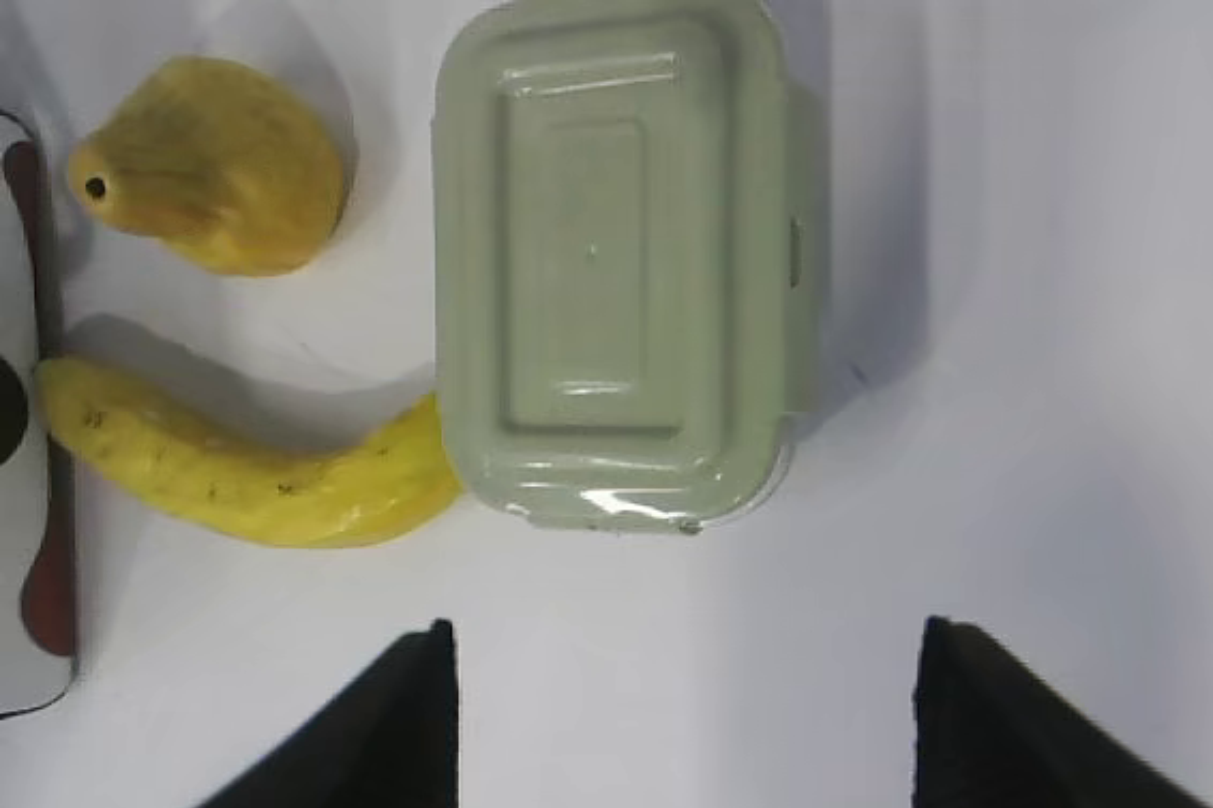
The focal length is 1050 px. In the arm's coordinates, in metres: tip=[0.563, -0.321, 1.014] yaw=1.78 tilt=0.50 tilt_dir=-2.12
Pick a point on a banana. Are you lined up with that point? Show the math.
Banana: at (365, 494)
Where the gripper would land: (917, 503)
Gap right in the picture ≈ -0.167 m
Gap up in the picture ≈ 0.001 m
Picture right, in the arm's axes = (cos(yaw), sin(yaw)) = (cos(1.78), sin(1.78)) = (-0.208, 0.978)
Picture up, in the arm's axes = (-sin(yaw), cos(yaw)) = (-0.978, -0.208)
Move = gap right * picture right + gap up * picture up = -0.167 * (-0.208, 0.978) + 0.001 * (-0.978, -0.208) = (0.034, -0.164) m
Goal = tip + move = (0.563, -0.321) + (0.034, -0.164) = (0.597, -0.485) m
Distance to move = sqrt(0.034^2 + (-0.164)^2) = 0.167 m
Lined up (within 0.02 m)? 0.167 >= 0.02, so no
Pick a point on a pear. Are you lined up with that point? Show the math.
Pear: at (211, 161)
Where the gripper would land: (917, 503)
Gap right in the picture ≈ -0.205 m
Gap up in the picture ≈ 0.101 m
Picture right, in the arm's axes = (cos(yaw), sin(yaw)) = (cos(1.78), sin(1.78)) = (-0.208, 0.978)
Picture up, in the arm's axes = (-sin(yaw), cos(yaw)) = (-0.978, -0.208)
Move = gap right * picture right + gap up * picture up = -0.205 * (-0.208, 0.978) + 0.101 * (-0.978, -0.208) = (-0.056, -0.221) m
Goal = tip + move = (0.563, -0.321) + (-0.056, -0.221) = (0.507, -0.542) m
Distance to move = sqrt((-0.056)^2 + (-0.221)^2) = 0.228 m
Lined up (within 0.02 m)? 0.228 >= 0.02, so no
